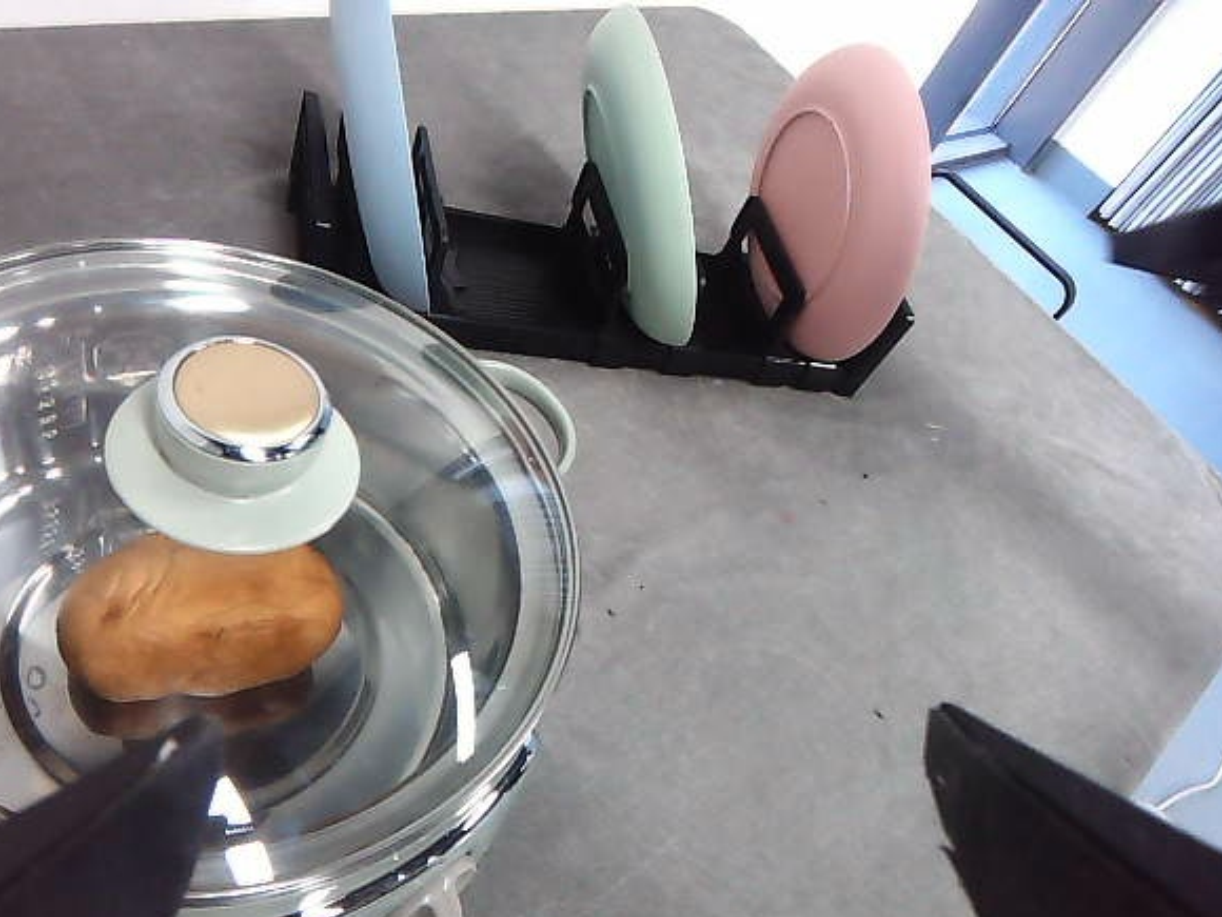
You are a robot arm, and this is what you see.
Does the green knob measure less than 30 mm from side to side?

No

Distance of the green plate at (643, 182) relative to the pink plate at (848, 201) in mm? Number only.

138

Give me the range from the camera to the pink plate at (848, 201). Measure in mm. Number only.

569

If you stretched a string from the green knob at (232, 412) straight to the orange-brown potato at (196, 620), how long would it be in mm? Number only.

99

What distance separates the orange-brown potato from the camera in mm? Number only.

328

